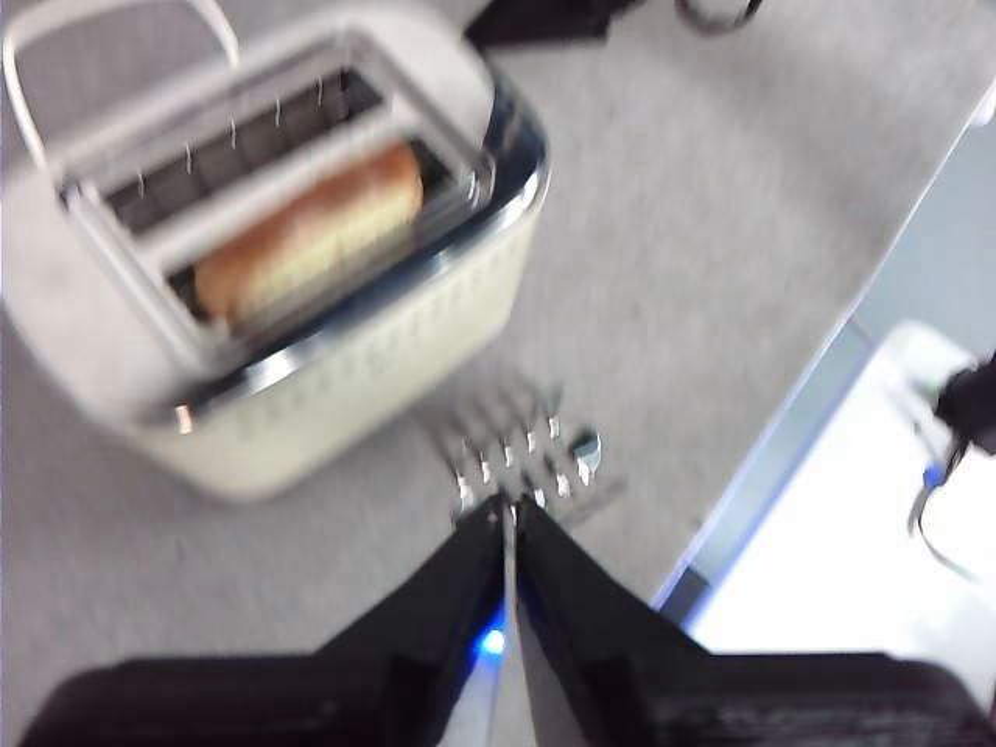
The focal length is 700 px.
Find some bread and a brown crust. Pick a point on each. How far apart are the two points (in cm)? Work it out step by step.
Bread: at (322, 229), depth ≈ 30.3 cm
Brown crust: at (226, 273), depth ≈ 30.0 cm
Gap in the image plane ≈ 4.4 cm
Depth gap = 30.3 - 30.0 = 0.3 cm
Straight-line distance = √(gap in the image plane² + depth gap²) = √(4.4² + 0.3²) = 4.4 cm
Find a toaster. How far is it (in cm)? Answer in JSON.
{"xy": [164, 193], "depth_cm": 32.4}
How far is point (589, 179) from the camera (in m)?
0.566
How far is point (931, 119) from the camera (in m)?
0.630
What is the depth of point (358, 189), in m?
0.317
